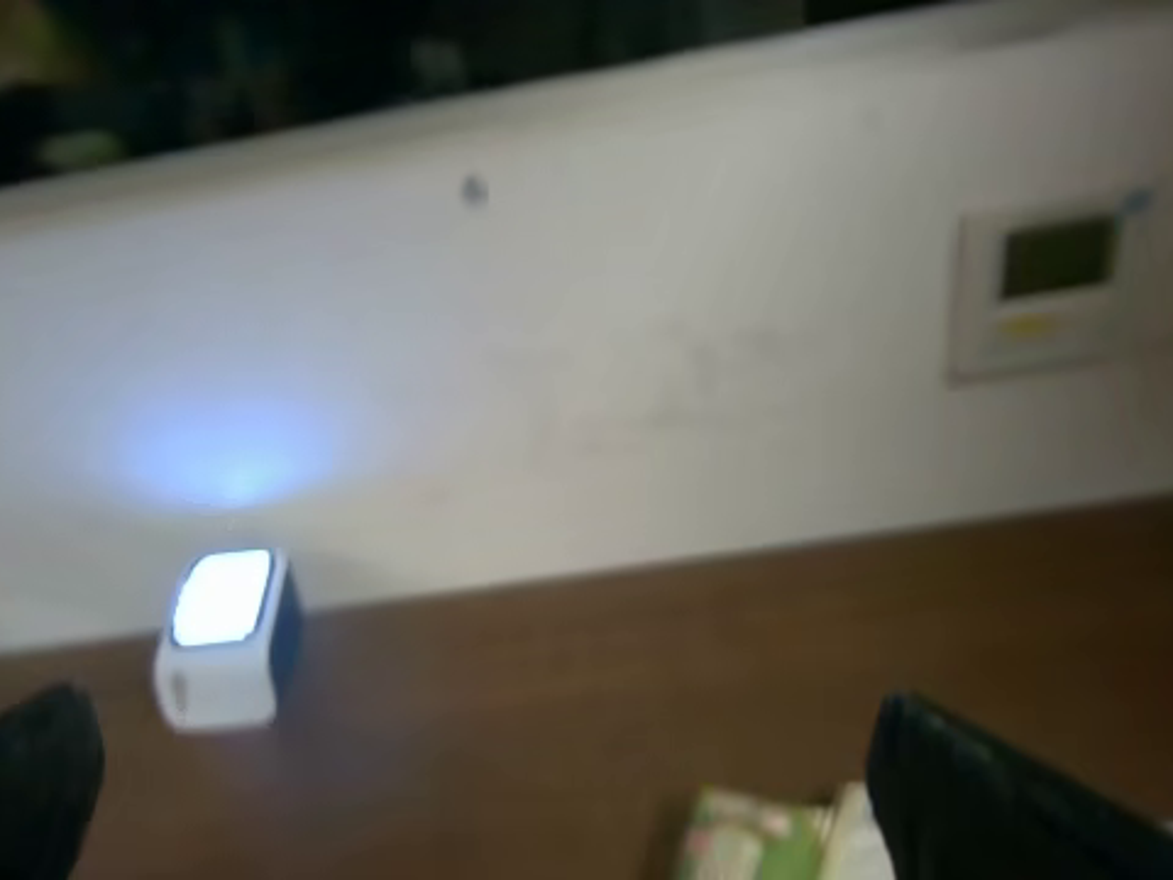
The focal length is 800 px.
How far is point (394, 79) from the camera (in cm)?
57.4
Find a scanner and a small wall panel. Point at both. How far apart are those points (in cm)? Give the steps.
Scanner: pixel (218, 641), depth ≈ 58.6 cm
Small wall panel: pixel (1039, 289), depth ≈ 58.4 cm
Offset in the image plane ≈ 66.3 cm
Depth offset = 58.6 − 58.4 = 0.2 cm
Total distance = √(offset in the image plane² + depth offset²) = √(66.3² + 0.2²) = 66.3 cm
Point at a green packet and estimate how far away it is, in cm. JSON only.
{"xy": [758, 839], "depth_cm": 38.1}
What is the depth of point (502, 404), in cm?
63.4
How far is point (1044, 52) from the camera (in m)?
0.520
